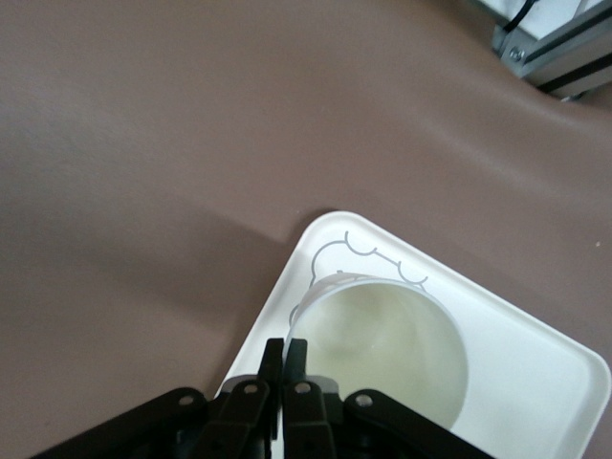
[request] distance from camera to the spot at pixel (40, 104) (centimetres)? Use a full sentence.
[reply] Relative to the camera, the spot at pixel (40, 104) sits at a depth of 24.7 cm.
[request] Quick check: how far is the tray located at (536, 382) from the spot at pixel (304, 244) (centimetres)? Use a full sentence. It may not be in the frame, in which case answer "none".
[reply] The real-world distance between the tray located at (536, 382) and the spot at pixel (304, 244) is approximately 23.3 cm.
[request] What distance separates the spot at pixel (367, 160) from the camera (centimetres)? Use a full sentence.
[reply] The image puts the spot at pixel (367, 160) at a depth of 28.8 cm.
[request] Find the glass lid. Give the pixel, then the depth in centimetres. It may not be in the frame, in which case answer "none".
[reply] none
